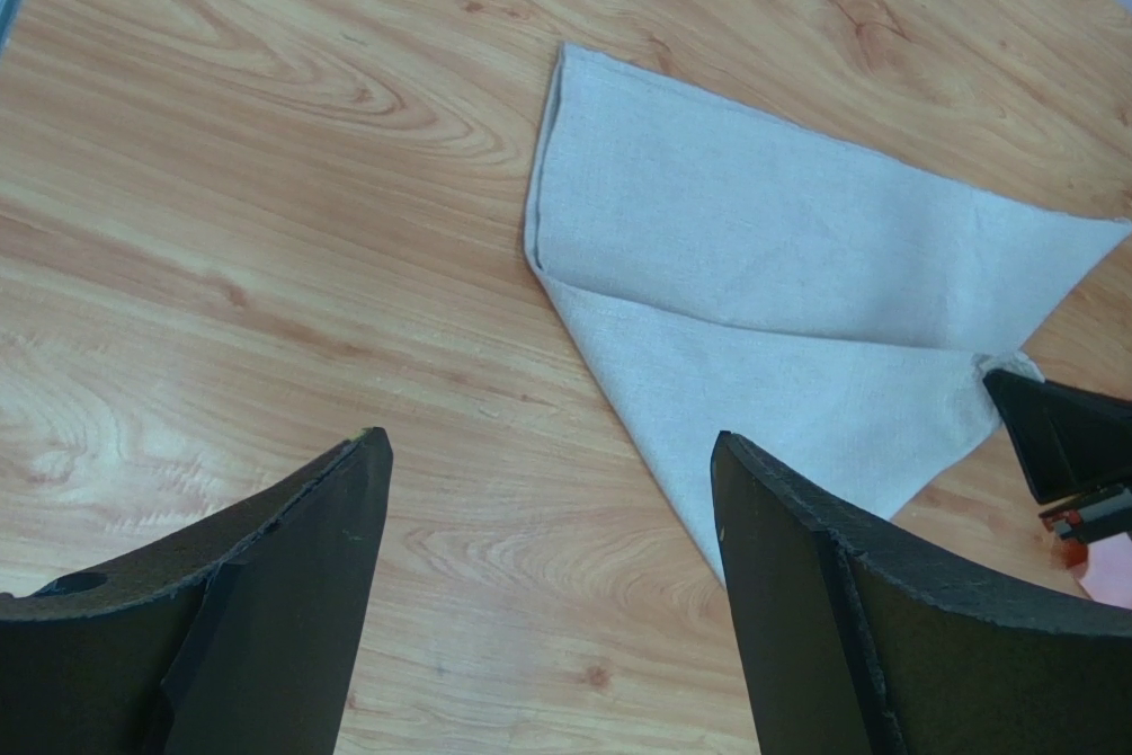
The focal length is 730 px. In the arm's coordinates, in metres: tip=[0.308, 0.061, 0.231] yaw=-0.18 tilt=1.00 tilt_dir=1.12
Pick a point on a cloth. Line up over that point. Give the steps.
Cloth: pixel (795, 285)
Going straight down, the gripper lands at: (375, 423)
Gap right in the image ~ 0.255 m
Gap up in the image ~ 0.087 m
Image right, in the arm's axes = (cos(yaw), sin(yaw)) = (cos(-0.18), sin(-0.18)) = (0.984, -0.179)
Image up, in the arm's axes = (-sin(yaw), cos(yaw)) = (0.179, 0.984)
Move = gap right * image right + gap up * image up = 0.255 * (0.984, -0.179) + 0.087 * (0.179, 0.984) = (0.266, 0.040) m
Target = tip + move = (0.308, 0.061) + (0.266, 0.040) = (0.574, 0.101) m
Length of the move = sqrt(0.266**2 + 0.040**2) = 0.269 m
Lined up before moving (within 0.02 m)? 0.269 >= 0.02, so no
